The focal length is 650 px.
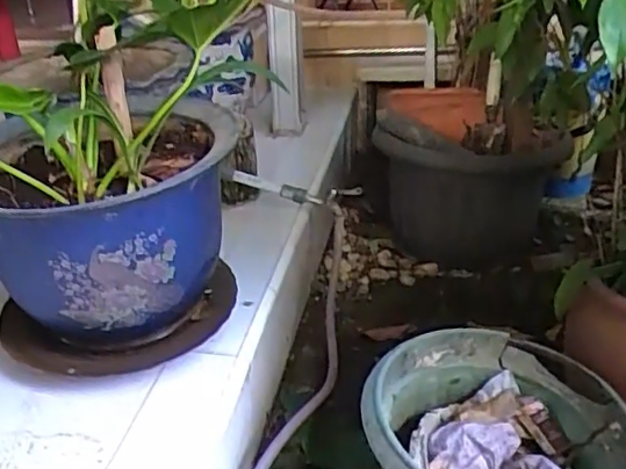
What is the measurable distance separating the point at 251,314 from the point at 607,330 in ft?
1.908

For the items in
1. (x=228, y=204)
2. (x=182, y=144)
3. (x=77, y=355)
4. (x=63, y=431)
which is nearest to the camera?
(x=63, y=431)

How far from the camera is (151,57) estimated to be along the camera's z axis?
162.7 cm

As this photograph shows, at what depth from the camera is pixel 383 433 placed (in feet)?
2.932

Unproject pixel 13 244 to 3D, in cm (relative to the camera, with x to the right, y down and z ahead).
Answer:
(-41.6, 1.4, 88.7)

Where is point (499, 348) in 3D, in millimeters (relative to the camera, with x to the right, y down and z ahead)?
(307, 188, 1096)

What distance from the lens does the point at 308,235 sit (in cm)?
155.4

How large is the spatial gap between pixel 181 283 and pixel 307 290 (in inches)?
26.81

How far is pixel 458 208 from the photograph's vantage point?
1.713m

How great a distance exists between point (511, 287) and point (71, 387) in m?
1.091

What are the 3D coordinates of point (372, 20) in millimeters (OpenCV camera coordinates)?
(195, -709, 2178)

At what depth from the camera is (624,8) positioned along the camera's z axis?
0.664 meters

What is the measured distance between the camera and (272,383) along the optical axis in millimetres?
1244

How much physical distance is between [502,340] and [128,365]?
60.4 cm

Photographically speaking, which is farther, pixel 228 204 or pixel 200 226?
pixel 228 204

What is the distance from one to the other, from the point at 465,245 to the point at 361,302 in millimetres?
414

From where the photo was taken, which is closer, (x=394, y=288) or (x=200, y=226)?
(x=200, y=226)

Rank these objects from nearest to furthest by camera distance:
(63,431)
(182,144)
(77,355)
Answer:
1. (63,431)
2. (77,355)
3. (182,144)

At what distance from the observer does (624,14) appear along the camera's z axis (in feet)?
2.188

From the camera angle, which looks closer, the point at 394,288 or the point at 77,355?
the point at 77,355

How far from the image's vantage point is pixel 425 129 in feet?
5.618

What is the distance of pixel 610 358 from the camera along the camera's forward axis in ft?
3.521

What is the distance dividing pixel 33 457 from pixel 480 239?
4.252ft
